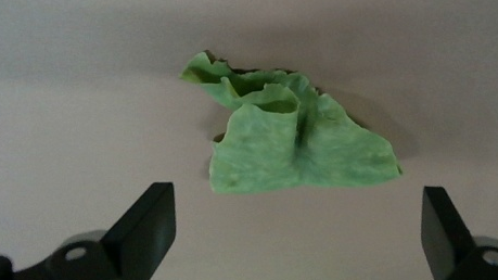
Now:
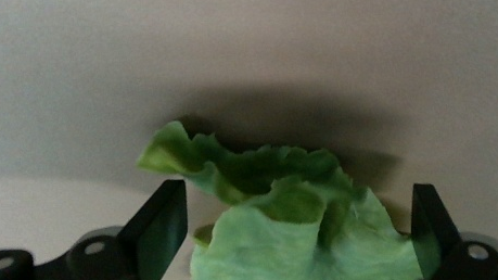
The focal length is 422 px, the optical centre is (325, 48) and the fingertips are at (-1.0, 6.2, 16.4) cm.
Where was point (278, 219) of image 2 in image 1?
[269, 110]
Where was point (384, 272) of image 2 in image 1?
[344, 161]
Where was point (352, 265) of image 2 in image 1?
[321, 153]
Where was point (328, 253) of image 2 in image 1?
[305, 147]
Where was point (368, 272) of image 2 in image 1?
[332, 161]
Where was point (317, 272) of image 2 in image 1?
[297, 164]
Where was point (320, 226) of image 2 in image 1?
[298, 122]
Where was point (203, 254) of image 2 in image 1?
[220, 146]
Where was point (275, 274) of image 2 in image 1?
[268, 157]
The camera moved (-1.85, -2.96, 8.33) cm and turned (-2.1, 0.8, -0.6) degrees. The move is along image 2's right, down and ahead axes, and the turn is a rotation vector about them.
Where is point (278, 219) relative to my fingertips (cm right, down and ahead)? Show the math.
Match in image 1: (269, 110)
Lens distortion: small
Corrected for the turn = (269, 110) rotated by (2.1, -0.8, 0.6) degrees = (263, 94)
Disparity in y = 94 - 219 = -125 px
Pixels from centre = 94 - 48 = 46 px
Depth = (focal length * move down - pixels from centre * move ahead) / disparity = (422 * (-2.96) - 46 * 8.33) / (-125) = (-1249.12 - 383.18) / (-125) = -1632.3 / (-125) = 13.1 cm
Right of the camera = (x - centre x) * depth / focal length = (278 - 325) * 13.1 / 422 = -1.5 cm
Down from the camera = (y - centre y) * depth / focal length = (219 - 48) * 13.1 / 422 = 5.3 cm
From the fingertips = (right, down, depth) - fingertips = (-1.5, 5.3, 13.1) - (-1.0, 6.2, 16.4) = (-0.5, -0.9, -3.3) cm
Between the fingers? maybe
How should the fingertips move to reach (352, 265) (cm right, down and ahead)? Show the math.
Match in image 1: (321, 153)
Lens distortion: small
Corrected for the turn = (321, 153) rotated by (2.1, -0.8, 0.6) degrees = (314, 137)
Disparity in y = 137 - 265 = -128 px
Pixels from centre = 137 - 48 = 89 px
Depth = (focal length * move down - pixels from centre * move ahead) / disparity = (422 * (-2.96) - 89 * 8.33) / (-128) = (-1249.12 - 741.37) / (-128) = -1990.49 / (-128) = 15.6 cm
Right of the camera = (x - centre x) * depth / focal length = (352 - 325) * 15.6 / 422 = 1.0 cm
Down from the camera = (y - centre y) * depth / focal length = (265 - 48) * 15.6 / 422 = 8.0 cm
From the fingertips = (right, down, depth) - fingertips = (1.0, 8.0, 15.6) - (-1.0, 6.2, 16.4) = (2.0, 1.8, -0.8) cm
Between the fingers? maybe
